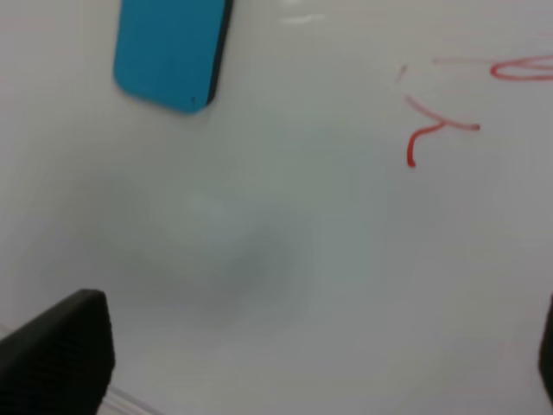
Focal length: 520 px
Of the spot at pixel [353, 325] and the spot at pixel [498, 135], which lies nearer to the camera? Tell me briefly.

The spot at pixel [498, 135] is in front.

which one closer to camera, the spot at pixel [152, 335] or the spot at pixel [155, 14]? Tell me briefly.

The spot at pixel [155, 14] is in front.

what is distance between the spot at pixel [353, 325] and the spot at pixel [152, 335]
Tell me briefly.

Roughly 5.0 inches.

